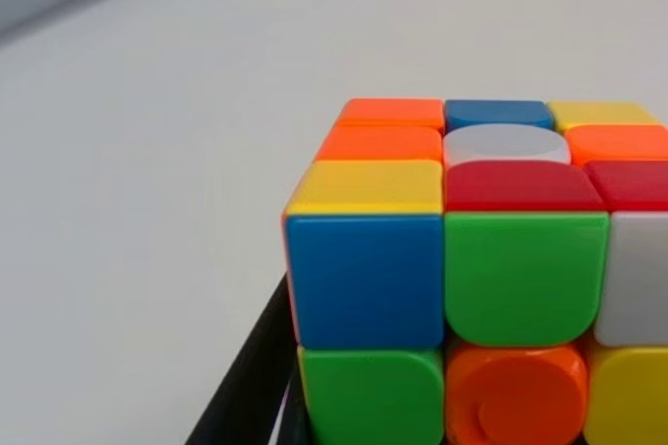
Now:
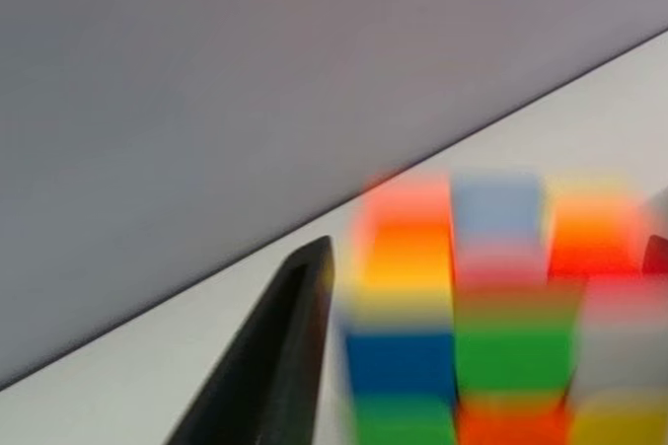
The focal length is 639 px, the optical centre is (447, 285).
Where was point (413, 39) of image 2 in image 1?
out of view
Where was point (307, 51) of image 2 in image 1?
out of view
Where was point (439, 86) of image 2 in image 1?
out of view
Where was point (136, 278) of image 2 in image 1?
out of view
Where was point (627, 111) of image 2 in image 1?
out of view
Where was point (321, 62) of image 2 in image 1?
out of view
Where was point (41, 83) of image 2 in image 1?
out of view
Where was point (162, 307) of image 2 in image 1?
out of view
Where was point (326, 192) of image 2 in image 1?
out of view
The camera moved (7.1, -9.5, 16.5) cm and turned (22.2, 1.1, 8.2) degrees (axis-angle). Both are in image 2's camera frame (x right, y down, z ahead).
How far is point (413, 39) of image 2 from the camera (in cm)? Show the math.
Match in image 1: out of view, so can't triangulate
Estimated depth: about 18.6 cm
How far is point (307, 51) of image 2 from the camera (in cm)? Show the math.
Match in image 1: out of view, so can't triangulate
Estimated depth: about 16.8 cm
